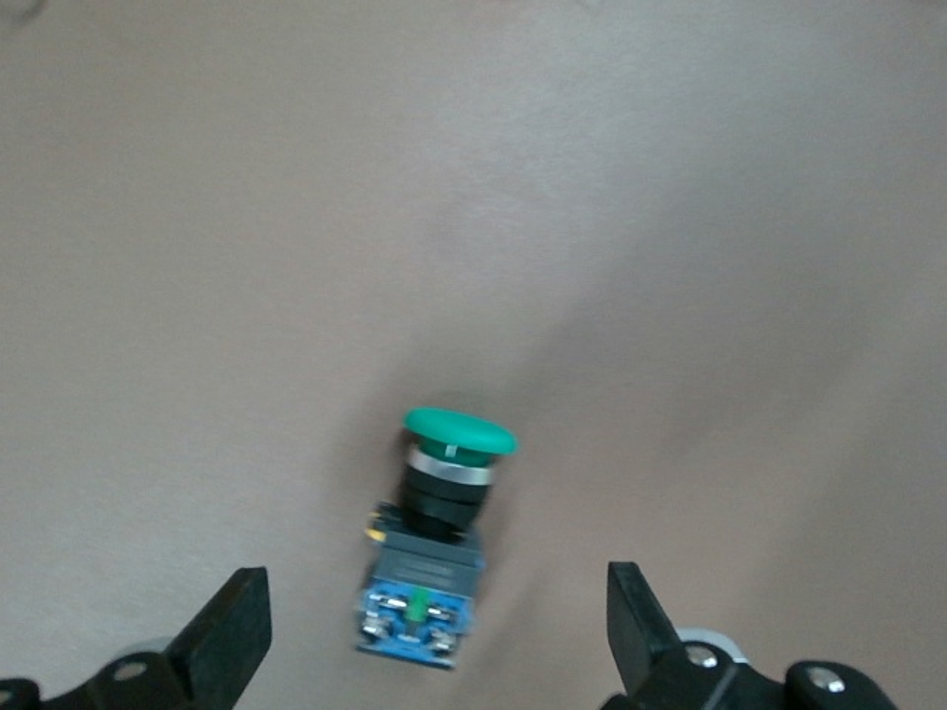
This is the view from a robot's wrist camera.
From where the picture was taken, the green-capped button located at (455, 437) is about 179 millimetres away.
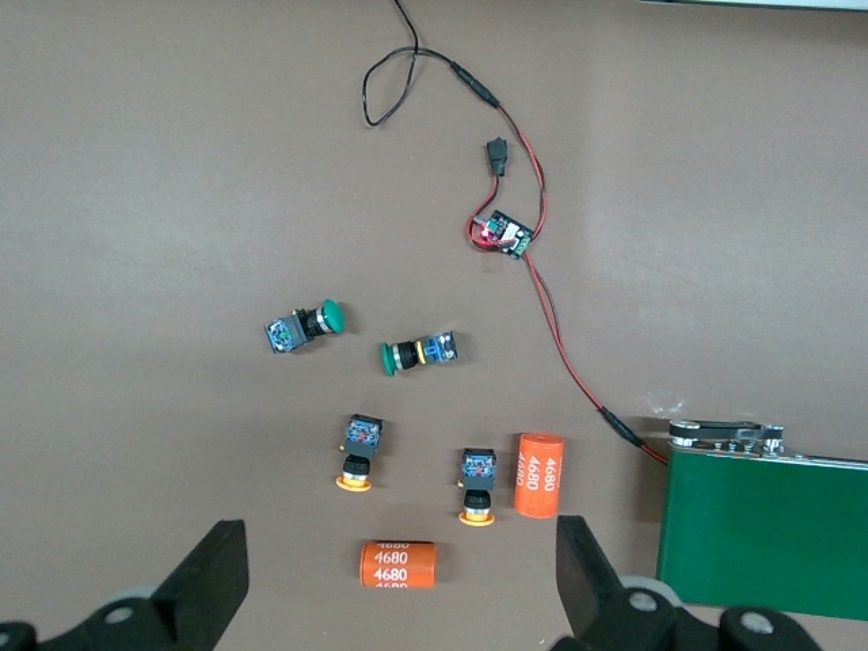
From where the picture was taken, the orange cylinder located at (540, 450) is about 543 millimetres away.
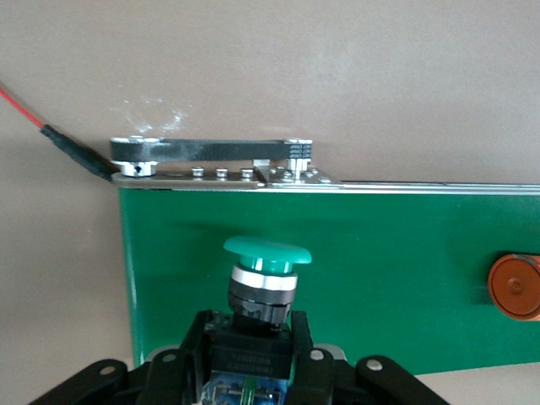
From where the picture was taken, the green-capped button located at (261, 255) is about 134 millimetres away.
